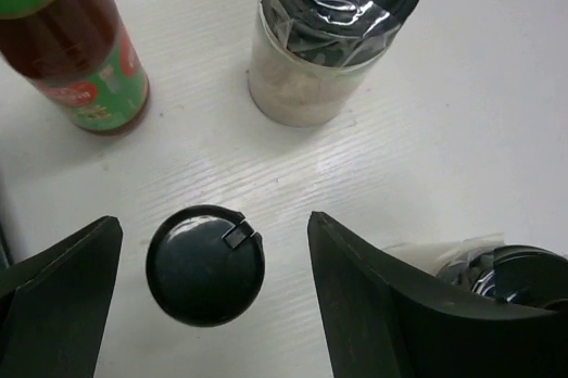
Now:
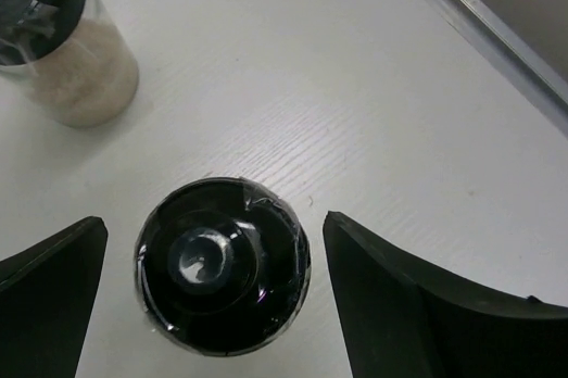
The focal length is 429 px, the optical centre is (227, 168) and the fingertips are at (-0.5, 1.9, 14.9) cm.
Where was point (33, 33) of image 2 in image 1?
[368, 45]
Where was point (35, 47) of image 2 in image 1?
[354, 58]
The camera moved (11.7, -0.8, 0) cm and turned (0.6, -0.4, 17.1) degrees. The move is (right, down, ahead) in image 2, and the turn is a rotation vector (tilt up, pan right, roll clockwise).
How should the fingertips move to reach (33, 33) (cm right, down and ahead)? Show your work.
Match in image 1: (368, 45)
Lens distortion: small
With the camera's turn undone = (368, 45) rotated by (-0.6, 0.4, -17.1) degrees = (329, 13)
Parallax in x = 329 - 33 = 296 px
Pixels from centre = 329 - 227 = 102 px
Depth = (focal length × move right - pixels from centre × move ahead) / parallax = (429 × 11.7 - 102 × 0) / 296 = (5019.3 - 0) / 296 = 5019.3 / 296 = 17.0 cm
Right of the camera = (x - centre x) × depth / focal length = (33 - 227) × 17.0 / 429 = -7.7 cm
Down from the camera = (y - centre y) × depth / focal length = (33 - 168) × 17.0 / 429 = -5.3 cm
From the fingertips = (right, down, depth) - fingertips = (-7.7, -5.3, 17.0) - (-0.5, 1.9, 14.9) = (-7.2, -7.2, 2.1) cm
Is that point where the fingertips would close? no
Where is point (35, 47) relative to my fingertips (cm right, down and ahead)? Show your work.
Match in image 1: (354, 58)
Lens distortion: small
With the camera's turn undone = (354, 58) rotated by (-0.6, 0.4, -17.1) degrees = (320, 30)
Parallax in x = 320 - 35 = 285 px
Pixels from centre = 320 - 227 = 93 px
Depth = (focal length × move right - pixels from centre × move ahead) / parallax = (429 × 11.7 - 93 × 0) / 285 = (5019.3 - 0) / 285 = 5019.3 / 285 = 17.6 cm
Right of the camera = (x - centre x) × depth / focal length = (35 - 227) × 17.6 / 429 = -7.9 cm
Down from the camera = (y - centre y) × depth / focal length = (47 - 168) × 17.6 / 429 = -5.0 cm
From the fingertips = (right, down, depth) - fingertips = (-7.9, -5.0, 17.6) - (-0.5, 1.9, 14.9) = (-7.4, -6.9, 2.7) cm
Is that point where the fingertips would close? no
